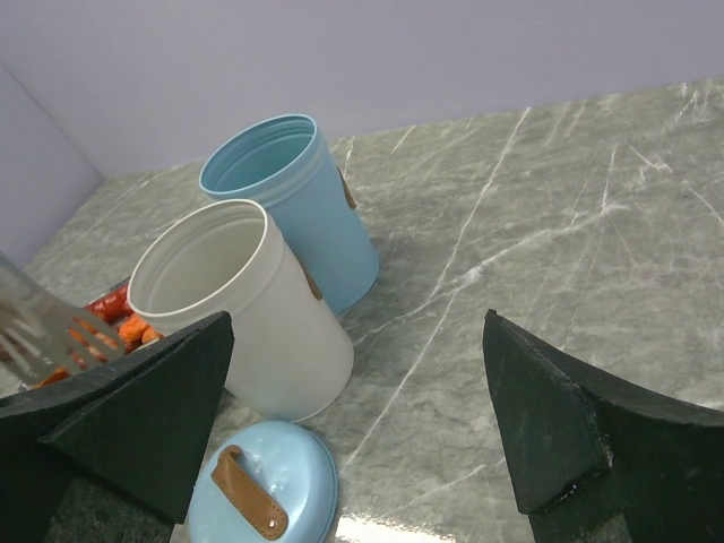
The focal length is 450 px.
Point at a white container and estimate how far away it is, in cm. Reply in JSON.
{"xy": [224, 259], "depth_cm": 35.1}
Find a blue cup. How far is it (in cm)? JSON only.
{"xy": [285, 175], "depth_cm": 32.9}
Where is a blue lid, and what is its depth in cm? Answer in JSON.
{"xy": [285, 458], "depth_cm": 31.3}
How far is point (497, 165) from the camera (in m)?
0.495
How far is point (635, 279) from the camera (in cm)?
34.5
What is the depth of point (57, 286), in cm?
64.2
